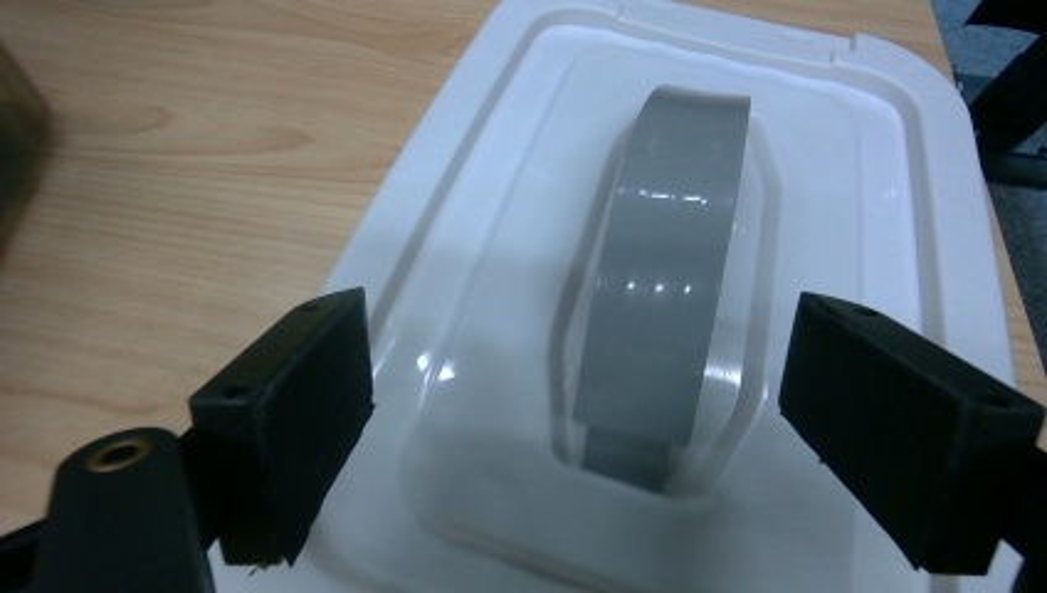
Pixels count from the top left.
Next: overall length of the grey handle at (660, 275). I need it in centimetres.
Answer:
9.4
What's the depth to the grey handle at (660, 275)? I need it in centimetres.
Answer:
10.7
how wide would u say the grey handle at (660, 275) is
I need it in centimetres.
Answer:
2.4
